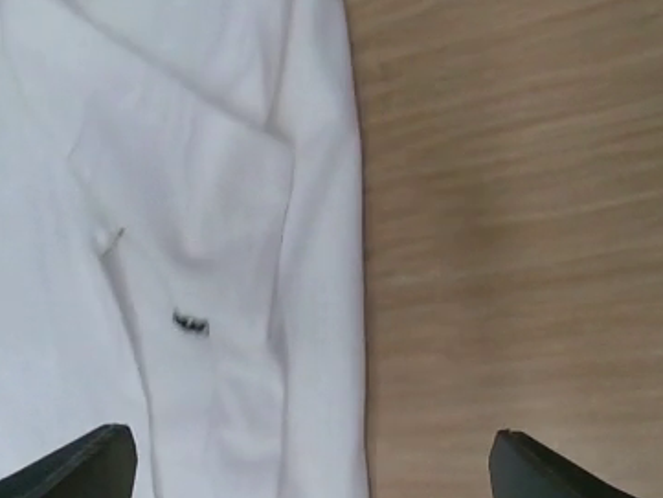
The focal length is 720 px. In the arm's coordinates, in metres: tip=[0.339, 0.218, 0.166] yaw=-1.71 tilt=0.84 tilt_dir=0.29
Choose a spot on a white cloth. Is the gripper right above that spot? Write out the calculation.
White cloth: at (136, 129)
Going straight down, the gripper lands at: (470, 364)
Offset right in the picture ≈ -0.147 m
Offset up in the picture ≈ 0.096 m
Picture right, in the arm's axes = (cos(yaw), sin(yaw)) = (cos(-1.71), sin(-1.71)) = (-0.139, -0.990)
Picture up, in the arm's axes = (-sin(yaw), cos(yaw)) = (0.990, -0.139)
Move = offset right × picture right + offset up × picture up = -0.147 × (-0.139, -0.990) + 0.096 × (0.990, -0.139) = (0.115, 0.132) m
Goal = tip + move = (0.339, 0.218) + (0.115, 0.132) = (0.454, 0.350) m
Length of the move = √(0.115² + 0.132²) = 0.175 m
Lined up (within 0.02 m)? 0.175 ≥ 0.02, so no
